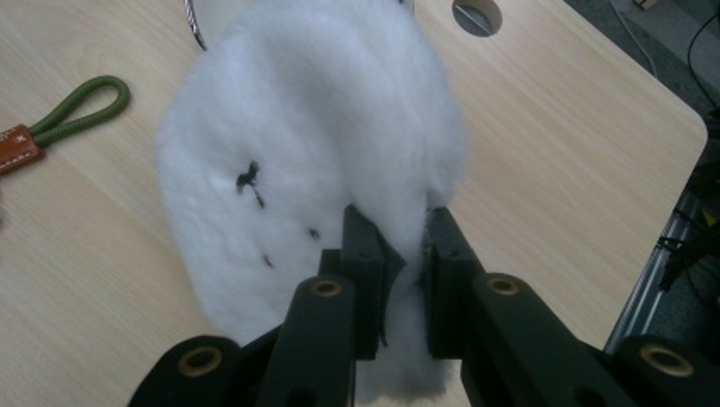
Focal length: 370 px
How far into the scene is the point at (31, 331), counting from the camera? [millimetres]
The camera is 219 millimetres from the point at (31, 331).
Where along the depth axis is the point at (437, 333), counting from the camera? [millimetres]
It's 80 millimetres away.
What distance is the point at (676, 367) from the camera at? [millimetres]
Around 54 millimetres.
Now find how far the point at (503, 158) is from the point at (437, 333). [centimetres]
Approximately 25.8 centimetres.
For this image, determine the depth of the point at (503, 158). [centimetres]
Roughly 30.7 centimetres.
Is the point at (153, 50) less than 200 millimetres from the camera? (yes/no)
no
